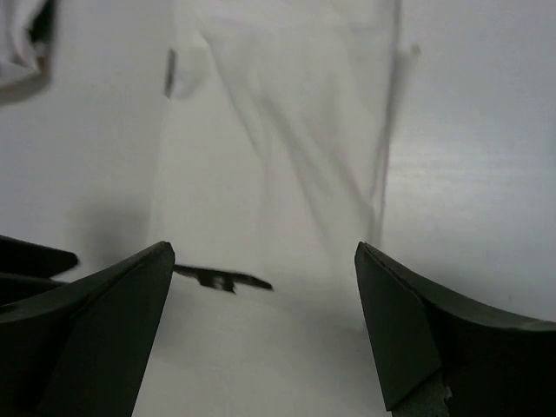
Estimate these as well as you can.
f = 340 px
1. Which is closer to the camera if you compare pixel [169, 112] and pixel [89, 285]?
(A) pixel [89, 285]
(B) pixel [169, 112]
(A)
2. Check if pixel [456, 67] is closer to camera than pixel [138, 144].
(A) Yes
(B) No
(A)
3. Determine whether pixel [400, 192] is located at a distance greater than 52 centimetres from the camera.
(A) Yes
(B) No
(B)
